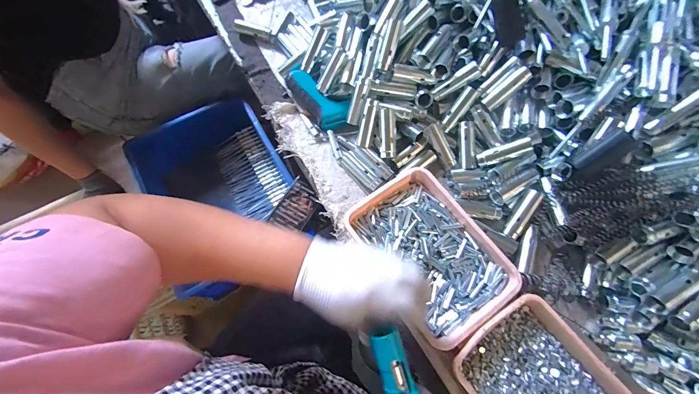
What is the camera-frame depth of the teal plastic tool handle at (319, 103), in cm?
48.5
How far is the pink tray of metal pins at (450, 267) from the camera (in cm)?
38.7
